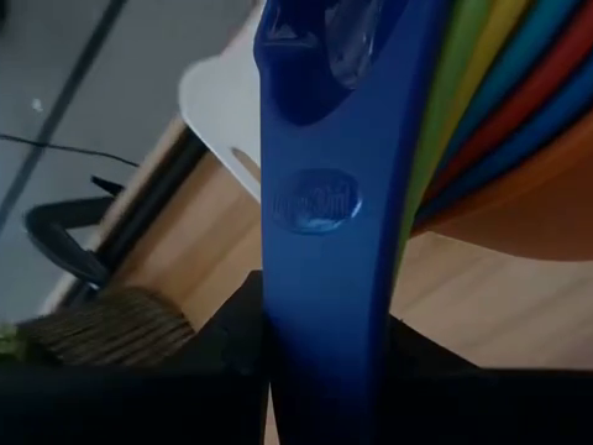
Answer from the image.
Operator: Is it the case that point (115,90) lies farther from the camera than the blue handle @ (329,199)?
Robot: yes
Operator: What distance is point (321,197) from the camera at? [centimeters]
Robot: I'd estimate 6.3 cm.
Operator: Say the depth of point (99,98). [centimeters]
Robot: The depth is 144.7 cm.
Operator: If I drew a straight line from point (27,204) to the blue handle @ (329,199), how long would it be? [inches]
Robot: ~78.8 in
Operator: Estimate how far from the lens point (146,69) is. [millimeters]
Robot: Depth: 1353 mm.
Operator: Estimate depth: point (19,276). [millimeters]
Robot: Roughly 1749 mm from the viewpoint.
